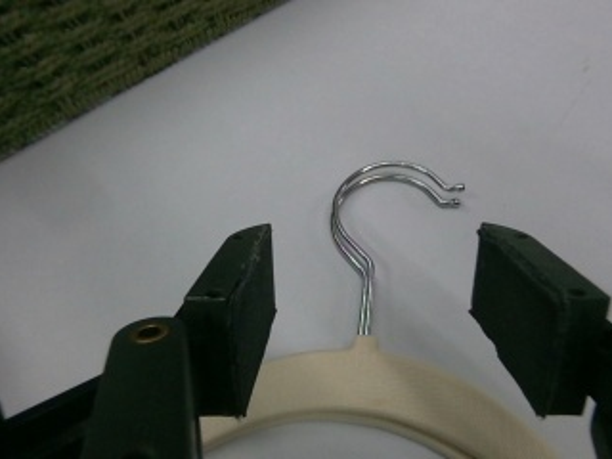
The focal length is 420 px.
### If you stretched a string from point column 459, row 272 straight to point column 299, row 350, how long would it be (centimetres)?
6.4 cm

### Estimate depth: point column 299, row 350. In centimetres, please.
14.3 cm

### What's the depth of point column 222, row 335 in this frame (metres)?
0.071 m

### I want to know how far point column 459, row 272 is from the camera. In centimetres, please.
14.8 cm

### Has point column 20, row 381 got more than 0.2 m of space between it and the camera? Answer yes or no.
no

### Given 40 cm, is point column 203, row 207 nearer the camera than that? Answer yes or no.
yes

